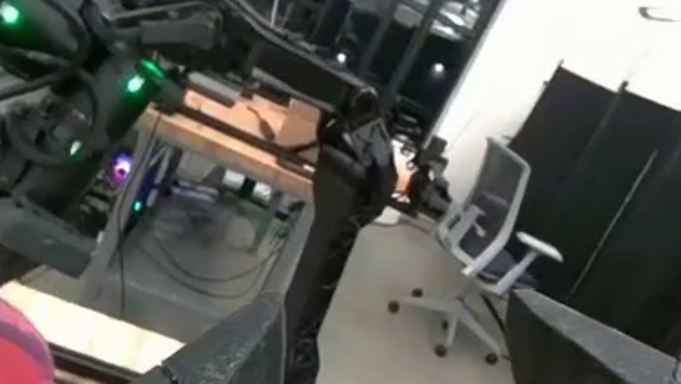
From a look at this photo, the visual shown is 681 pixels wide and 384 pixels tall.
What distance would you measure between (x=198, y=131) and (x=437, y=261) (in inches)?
113.33

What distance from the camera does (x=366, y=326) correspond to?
3.032 m

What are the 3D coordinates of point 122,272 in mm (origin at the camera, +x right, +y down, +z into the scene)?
(-814, 302, 2184)

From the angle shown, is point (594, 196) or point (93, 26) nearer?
point (93, 26)

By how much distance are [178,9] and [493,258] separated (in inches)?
114.42

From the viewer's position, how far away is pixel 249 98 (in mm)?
2540

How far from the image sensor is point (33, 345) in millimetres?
385

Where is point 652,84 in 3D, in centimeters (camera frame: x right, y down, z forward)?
(239.5, -82.4, 449.3)

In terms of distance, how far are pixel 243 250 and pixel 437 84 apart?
283.2 cm

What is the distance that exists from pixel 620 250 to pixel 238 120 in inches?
90.80

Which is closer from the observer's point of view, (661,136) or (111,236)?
(111,236)

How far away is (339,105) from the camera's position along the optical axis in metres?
0.506

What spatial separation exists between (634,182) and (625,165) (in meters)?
0.112

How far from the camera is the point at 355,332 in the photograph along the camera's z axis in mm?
2922

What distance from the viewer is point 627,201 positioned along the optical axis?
3436 mm

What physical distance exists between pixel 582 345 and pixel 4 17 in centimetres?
35.1

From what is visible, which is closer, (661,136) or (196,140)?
(196,140)

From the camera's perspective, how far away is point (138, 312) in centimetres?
207.3

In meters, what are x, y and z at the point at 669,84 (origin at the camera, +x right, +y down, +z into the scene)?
(2.506, -0.819, 4.463)

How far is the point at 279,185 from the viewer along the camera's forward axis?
1956 mm

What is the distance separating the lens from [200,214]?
114.28 inches

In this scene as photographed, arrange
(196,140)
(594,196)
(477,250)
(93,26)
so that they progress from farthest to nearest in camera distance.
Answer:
(594,196) > (477,250) > (196,140) > (93,26)

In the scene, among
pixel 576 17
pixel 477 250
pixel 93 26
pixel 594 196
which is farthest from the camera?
pixel 576 17
